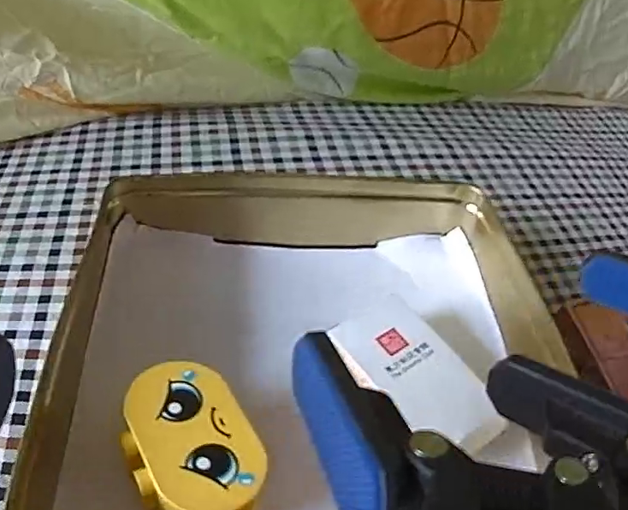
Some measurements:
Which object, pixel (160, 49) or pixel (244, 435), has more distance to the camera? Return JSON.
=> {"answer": "pixel (160, 49)"}
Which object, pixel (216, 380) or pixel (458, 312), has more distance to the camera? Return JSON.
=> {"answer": "pixel (458, 312)"}
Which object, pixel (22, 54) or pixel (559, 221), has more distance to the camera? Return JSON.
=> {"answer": "pixel (559, 221)"}
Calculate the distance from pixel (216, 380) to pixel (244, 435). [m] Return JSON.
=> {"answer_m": 0.024}
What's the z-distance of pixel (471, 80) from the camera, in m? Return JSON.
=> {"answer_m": 0.421}
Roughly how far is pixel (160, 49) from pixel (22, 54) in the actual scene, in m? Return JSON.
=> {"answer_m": 0.098}
